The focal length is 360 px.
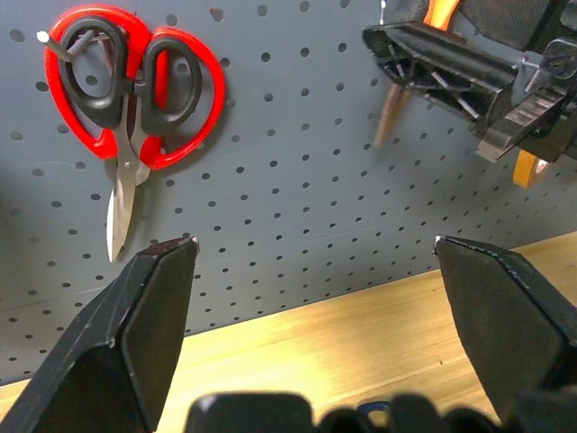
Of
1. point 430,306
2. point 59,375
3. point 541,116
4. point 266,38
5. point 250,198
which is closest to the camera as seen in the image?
point 59,375

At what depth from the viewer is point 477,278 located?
8.6cm

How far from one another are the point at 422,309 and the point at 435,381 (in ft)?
0.239

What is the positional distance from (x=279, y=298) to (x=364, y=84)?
212 millimetres

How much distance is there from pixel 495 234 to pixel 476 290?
34.7cm

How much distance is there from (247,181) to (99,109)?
0.352 feet

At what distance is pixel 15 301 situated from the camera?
0.267 m

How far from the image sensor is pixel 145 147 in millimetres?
210

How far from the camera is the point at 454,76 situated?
151 millimetres

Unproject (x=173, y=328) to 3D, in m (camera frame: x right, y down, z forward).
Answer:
(-0.027, 0.026, 0.084)

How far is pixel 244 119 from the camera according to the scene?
0.742ft

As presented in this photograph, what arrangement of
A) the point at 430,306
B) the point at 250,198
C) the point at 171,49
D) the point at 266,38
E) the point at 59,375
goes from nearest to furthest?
1. the point at 59,375
2. the point at 171,49
3. the point at 266,38
4. the point at 250,198
5. the point at 430,306

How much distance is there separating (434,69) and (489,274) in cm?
12.2

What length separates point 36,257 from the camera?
24.8 cm

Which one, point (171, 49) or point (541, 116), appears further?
point (171, 49)

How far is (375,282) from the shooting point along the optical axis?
381mm

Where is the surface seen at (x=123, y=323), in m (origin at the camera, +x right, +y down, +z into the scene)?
(-0.030, 0.019, 0.064)

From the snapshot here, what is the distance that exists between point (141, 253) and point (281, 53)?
0.165 metres

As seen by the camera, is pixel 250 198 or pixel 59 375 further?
pixel 250 198

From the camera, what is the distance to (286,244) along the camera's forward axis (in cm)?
30.7

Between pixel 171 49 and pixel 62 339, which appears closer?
pixel 62 339

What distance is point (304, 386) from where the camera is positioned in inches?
12.08

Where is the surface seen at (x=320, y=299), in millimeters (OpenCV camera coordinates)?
(34, 83, 370)
